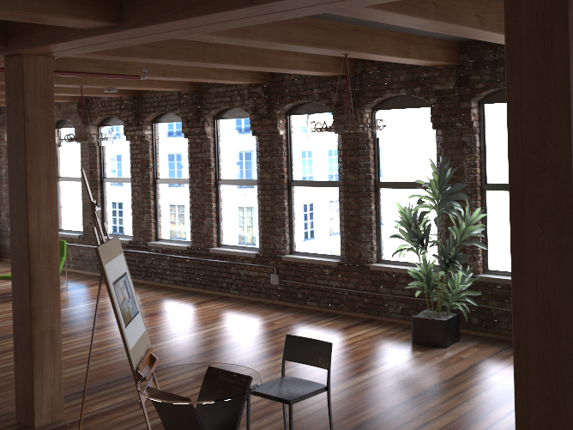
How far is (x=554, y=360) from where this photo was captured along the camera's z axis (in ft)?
11.4

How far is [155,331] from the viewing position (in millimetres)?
9507

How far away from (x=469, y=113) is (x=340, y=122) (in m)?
2.43

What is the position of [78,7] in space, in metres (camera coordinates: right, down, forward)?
(-1.34, -1.33, 4.75)

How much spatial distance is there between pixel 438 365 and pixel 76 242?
27.1 feet

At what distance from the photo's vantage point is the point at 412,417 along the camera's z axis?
21.2 ft

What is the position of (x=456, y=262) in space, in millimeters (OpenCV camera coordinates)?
(1825, 499, 8287)

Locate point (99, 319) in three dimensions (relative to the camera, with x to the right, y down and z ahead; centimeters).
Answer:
(-249, 139, 1023)

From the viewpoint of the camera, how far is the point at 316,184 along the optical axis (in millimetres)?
10491

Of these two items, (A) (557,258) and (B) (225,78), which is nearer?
(A) (557,258)

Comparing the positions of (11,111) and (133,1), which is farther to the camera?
(11,111)

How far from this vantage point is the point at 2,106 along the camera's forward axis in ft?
50.2

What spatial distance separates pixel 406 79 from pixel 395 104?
0.45 m

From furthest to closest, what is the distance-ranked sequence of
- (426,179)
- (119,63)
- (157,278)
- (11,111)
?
(157,278)
(426,179)
(119,63)
(11,111)

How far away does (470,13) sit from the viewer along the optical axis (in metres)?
5.73

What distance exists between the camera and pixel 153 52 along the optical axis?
7.12m

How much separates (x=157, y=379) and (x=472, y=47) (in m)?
5.75

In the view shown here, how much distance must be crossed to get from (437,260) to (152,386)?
15.8ft

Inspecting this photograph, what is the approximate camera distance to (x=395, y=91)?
30.6ft

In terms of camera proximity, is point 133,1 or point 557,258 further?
point 133,1

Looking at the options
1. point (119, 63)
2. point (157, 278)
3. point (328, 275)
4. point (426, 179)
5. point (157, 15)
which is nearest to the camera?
point (157, 15)

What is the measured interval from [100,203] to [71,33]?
336 inches

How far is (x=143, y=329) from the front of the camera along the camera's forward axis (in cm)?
628
